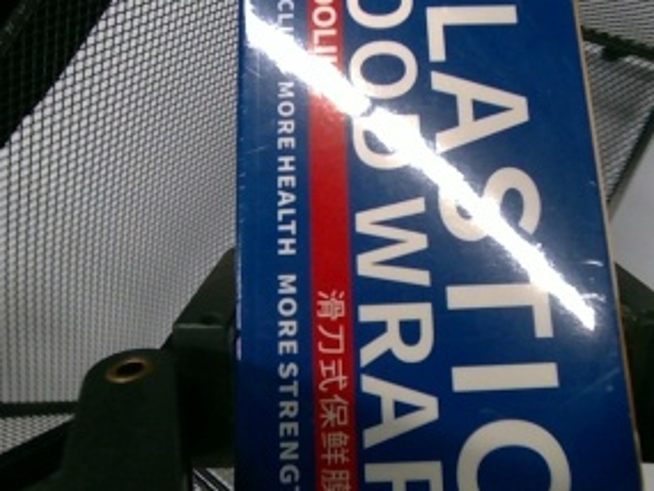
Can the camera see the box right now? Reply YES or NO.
YES
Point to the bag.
I can't find the bag in this picture.
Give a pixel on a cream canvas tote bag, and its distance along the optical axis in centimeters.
No cream canvas tote bag in view, so I can't say.
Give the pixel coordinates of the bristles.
This photo doesn't show any bristles.
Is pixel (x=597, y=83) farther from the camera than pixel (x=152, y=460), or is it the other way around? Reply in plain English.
Between pixel (x=597, y=83) and pixel (x=152, y=460), the object deeper in the scene is pixel (x=597, y=83).
